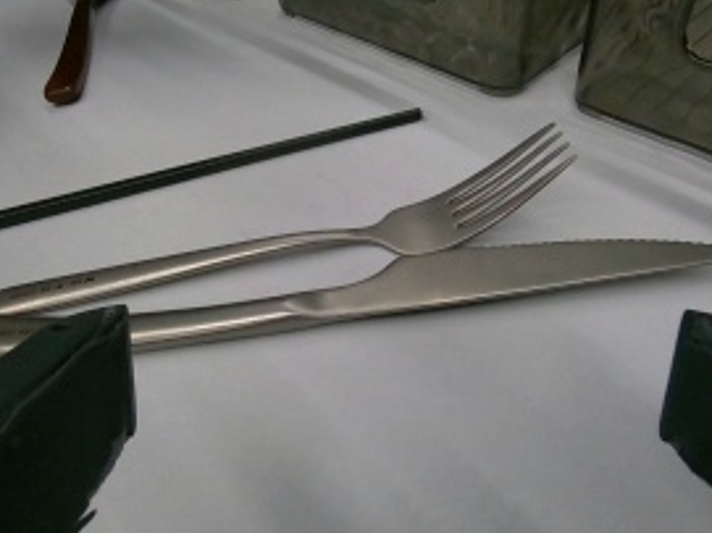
* **viewer distance to the spot at (308, 258):** 18.5 centimetres
* **the spot at (516, 384) z distance from camera:** 14.7 centimetres
* **camera-to-spot at (140, 219) distance:** 21.0 centimetres
* **the spot at (109, 502) depth (from camera):** 13.9 centimetres
* **the spot at (308, 508) range from camera:** 13.3 centimetres
